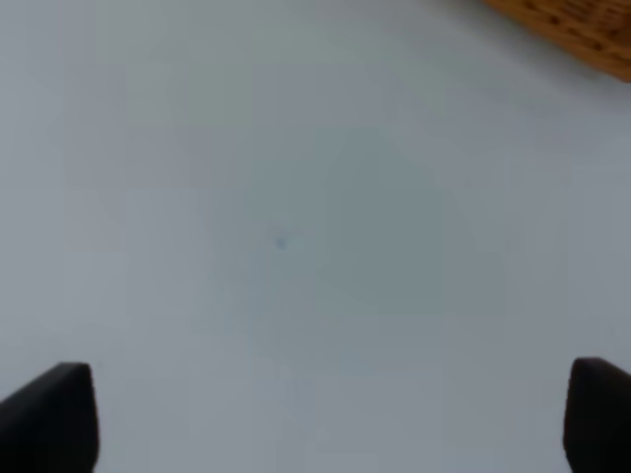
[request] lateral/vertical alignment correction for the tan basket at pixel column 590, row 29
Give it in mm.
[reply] Adjust 140 millimetres right and 57 millimetres up.
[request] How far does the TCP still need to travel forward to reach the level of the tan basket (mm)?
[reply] Roughly 234 millimetres.
